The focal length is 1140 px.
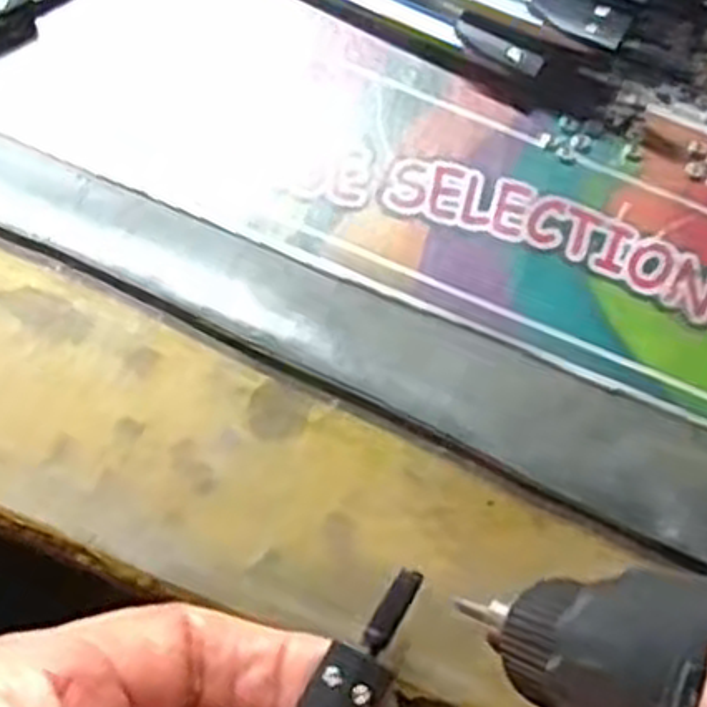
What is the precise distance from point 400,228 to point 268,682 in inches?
4.22

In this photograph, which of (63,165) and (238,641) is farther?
(63,165)

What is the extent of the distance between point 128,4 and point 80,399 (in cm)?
10.6

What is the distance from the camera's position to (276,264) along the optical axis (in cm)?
26.0

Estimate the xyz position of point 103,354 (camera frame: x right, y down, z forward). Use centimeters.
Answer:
(-5.6, 0.0, 24.9)

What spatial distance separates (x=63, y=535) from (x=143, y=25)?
13.0 cm

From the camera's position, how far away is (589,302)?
270mm

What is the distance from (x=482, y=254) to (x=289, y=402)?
0.06 metres

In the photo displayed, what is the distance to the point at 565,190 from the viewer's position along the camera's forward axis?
280 millimetres

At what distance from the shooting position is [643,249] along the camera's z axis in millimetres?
278

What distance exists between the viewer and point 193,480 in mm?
245

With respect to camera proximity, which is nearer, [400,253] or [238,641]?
[238,641]

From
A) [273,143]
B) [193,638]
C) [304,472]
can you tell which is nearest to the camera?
[193,638]

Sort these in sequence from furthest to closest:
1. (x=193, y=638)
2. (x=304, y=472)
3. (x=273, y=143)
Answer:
1. (x=273, y=143)
2. (x=304, y=472)
3. (x=193, y=638)

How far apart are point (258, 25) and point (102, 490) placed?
4.91 inches

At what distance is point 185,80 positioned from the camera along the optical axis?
0.28 meters

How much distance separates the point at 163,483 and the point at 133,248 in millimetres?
54

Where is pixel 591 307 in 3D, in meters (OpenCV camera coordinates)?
(0.054, -0.011, 0.270)

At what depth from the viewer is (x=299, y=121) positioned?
0.28 meters

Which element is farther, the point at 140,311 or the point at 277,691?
the point at 140,311

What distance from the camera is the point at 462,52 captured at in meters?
0.28

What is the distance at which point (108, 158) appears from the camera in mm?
266

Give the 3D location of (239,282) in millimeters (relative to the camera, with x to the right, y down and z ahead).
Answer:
(-26, -16, 257)
